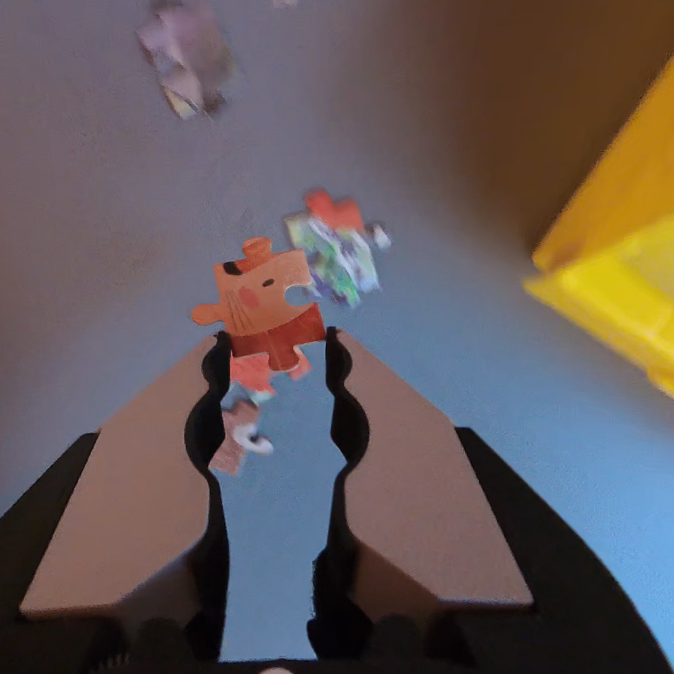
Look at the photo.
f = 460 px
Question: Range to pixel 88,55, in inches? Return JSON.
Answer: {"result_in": 7.5}

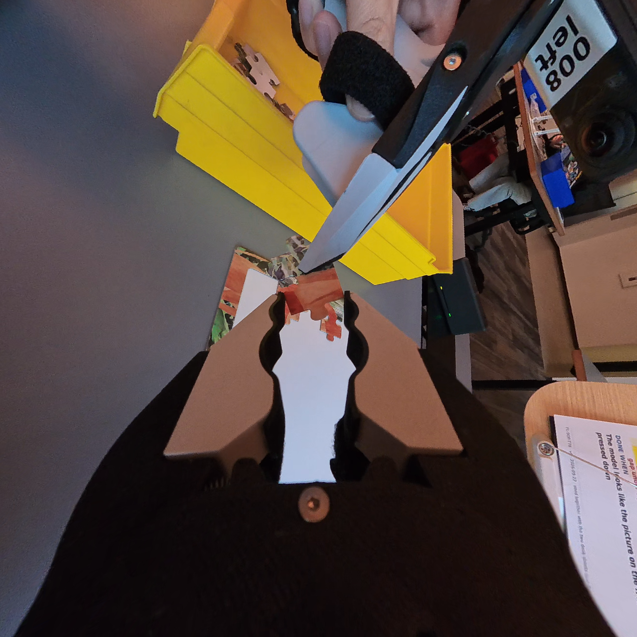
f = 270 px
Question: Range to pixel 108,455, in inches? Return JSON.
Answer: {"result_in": 2.5}

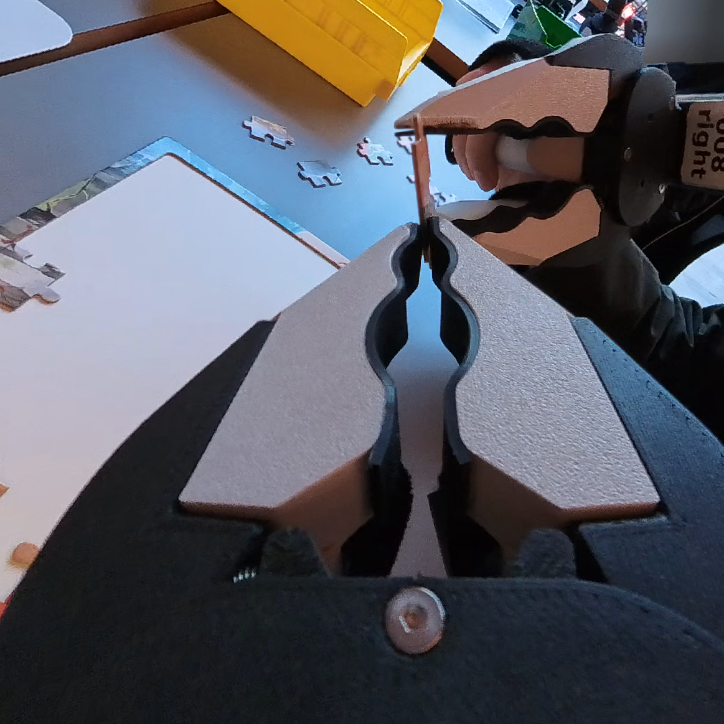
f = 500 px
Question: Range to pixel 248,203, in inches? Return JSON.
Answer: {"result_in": 15.9}

